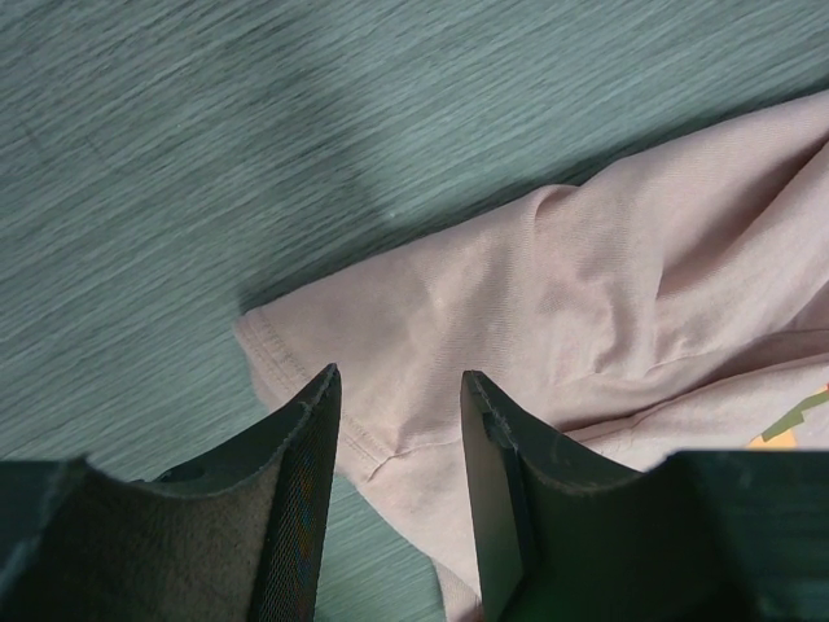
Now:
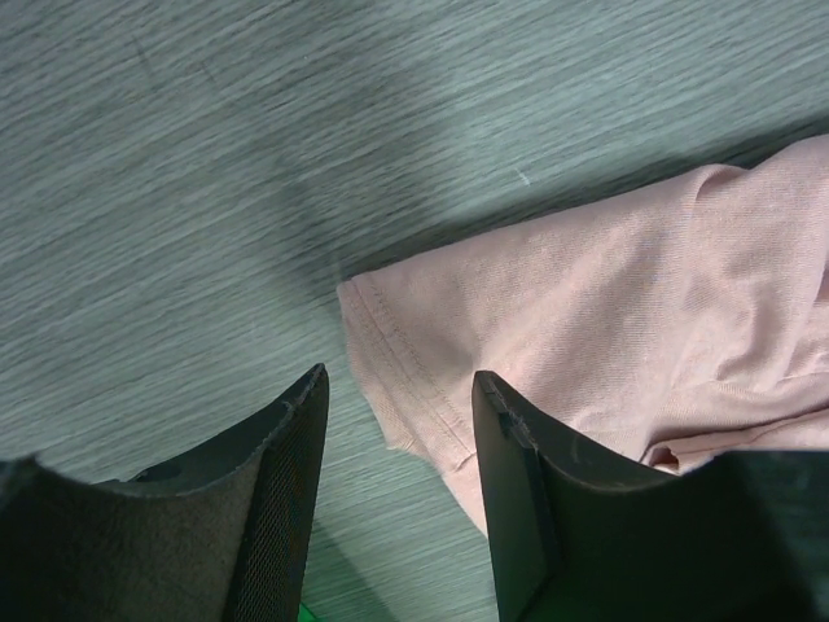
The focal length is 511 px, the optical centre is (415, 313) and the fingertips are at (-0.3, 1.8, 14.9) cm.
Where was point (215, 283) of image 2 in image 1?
[123, 329]
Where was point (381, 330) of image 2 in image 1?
[273, 357]
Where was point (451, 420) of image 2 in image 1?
[354, 433]
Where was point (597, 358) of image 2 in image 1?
[473, 363]
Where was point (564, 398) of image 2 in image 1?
[450, 403]
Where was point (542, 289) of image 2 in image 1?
[412, 307]
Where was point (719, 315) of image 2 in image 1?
[577, 315]
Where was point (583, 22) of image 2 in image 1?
[418, 76]
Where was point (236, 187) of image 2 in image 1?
[131, 242]
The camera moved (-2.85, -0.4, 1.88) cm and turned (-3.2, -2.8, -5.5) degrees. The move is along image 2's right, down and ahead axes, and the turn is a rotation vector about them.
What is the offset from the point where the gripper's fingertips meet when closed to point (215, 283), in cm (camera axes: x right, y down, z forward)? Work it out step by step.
In image 1: (123, 329)
Lens distortion: small
Without the rotation = (123, 329) rotated by (3.2, 2.8, 5.5) degrees = (156, 274)
Shift in x = 156 - 215 = -59 px
Pixels from centre = 156 - 415 = -259 px
Depth = (focal length * move right - pixels from centre * move ahead) / shift = (511 * (-2.85) - (-259) * 1.88) / (-59) = (-1456.35 - (-486.92)) / (-59) = -969.43 / (-59) = 16.4 cm
Right of the camera = (x - centre x) * depth / focal length = (215 - 415) * 16.4 / 511 = -6.4 cm
Down from the camera = (y - centre y) * depth / focal length = (283 - 313) * 16.4 / 511 = -1.0 cm
From the fingertips = (right, down, depth) - fingertips = (-6.4, -1.0, 16.4) - (-0.3, 1.8, 14.9) = (-6.1, -2.8, 1.5) cm
Is that point where the fingertips would close? no
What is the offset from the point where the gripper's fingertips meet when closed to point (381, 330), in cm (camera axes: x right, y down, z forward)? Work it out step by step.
In image 1: (273, 357)
Lens distortion: small
Without the rotation = (273, 357) rotated by (3.2, 2.8, 5.5) degrees = (298, 316)
Shift in x = 298 - 381 = -83 px
Pixels from centre = 298 - 415 = -117 px
Depth = (focal length * move right - pixels from centre * move ahead) / shift = (511 * (-2.85) - (-117) * 1.88) / (-83) = (-1456.35 - (-219.96)) / (-83) = -1236.39 / (-83) = 14.9 cm
Right of the camera = (x - centre x) * depth / focal length = (381 - 415) * 14.9 / 511 = -1.0 cm
Down from the camera = (y - centre y) * depth / focal length = (330 - 313) * 14.9 / 511 = 0.5 cm
From the fingertips = (right, down, depth) - fingertips = (-1.0, 0.5, 14.9) - (-0.3, 1.8, 14.9) = (-0.7, -1.3, 0.0) cm
Is that point where the fingertips would close? maybe
